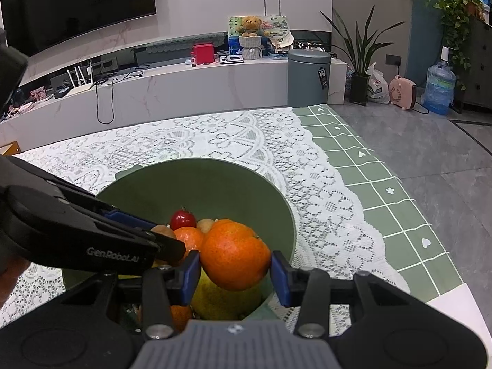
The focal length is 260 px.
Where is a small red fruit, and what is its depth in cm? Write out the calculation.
Position in the image: (181, 219)
Edges: (169, 220), (194, 216)
Span in pixels = √((194 − 169)² + (220 − 216)²) = 25 px
Physical span ≈ 2.8 cm
Distance from the camera = focal length × physical span / span in pixels = 260 × 2.8 / 25 = 29.1 cm
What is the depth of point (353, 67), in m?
1.628
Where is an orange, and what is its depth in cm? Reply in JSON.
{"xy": [235, 258], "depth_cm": 13.2}
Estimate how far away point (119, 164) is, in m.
0.440
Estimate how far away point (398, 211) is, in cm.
30.3
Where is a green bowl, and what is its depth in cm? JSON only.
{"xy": [212, 187], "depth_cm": 28.2}
